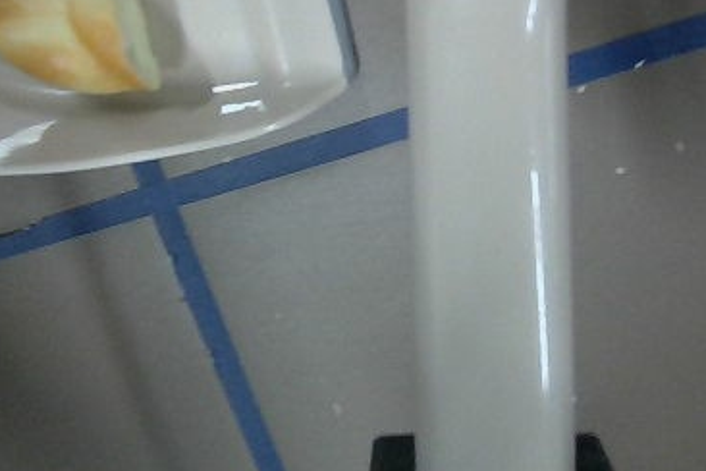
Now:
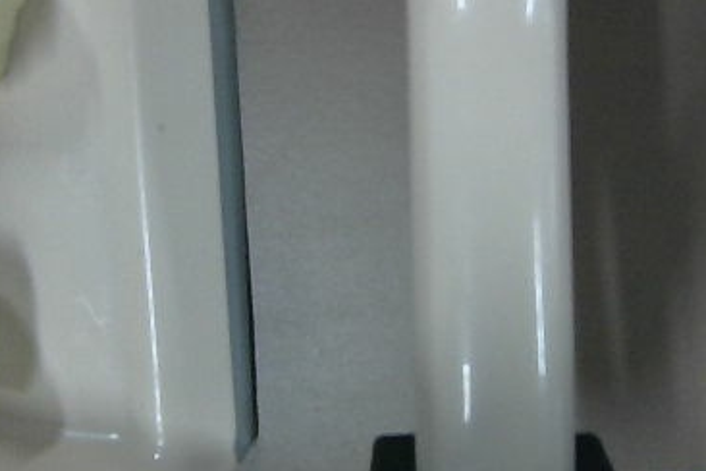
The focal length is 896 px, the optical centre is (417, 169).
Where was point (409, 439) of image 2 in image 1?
on the gripper
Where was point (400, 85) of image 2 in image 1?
out of view
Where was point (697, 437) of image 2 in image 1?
out of view
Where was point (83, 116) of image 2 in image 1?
out of view
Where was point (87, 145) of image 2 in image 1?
out of view
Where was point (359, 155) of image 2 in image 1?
out of view
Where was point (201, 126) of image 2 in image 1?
out of view
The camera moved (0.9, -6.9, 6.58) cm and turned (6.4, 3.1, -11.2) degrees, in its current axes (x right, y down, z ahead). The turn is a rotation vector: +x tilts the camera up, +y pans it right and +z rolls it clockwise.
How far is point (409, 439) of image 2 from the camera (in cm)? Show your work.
Match in image 1: it moves with the camera, so can't triangulate
Depth by eye ≈ 15.3 cm
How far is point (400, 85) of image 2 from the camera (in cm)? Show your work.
Match in image 1: out of view, so can't triangulate
Depth by eye ≈ 19.2 cm
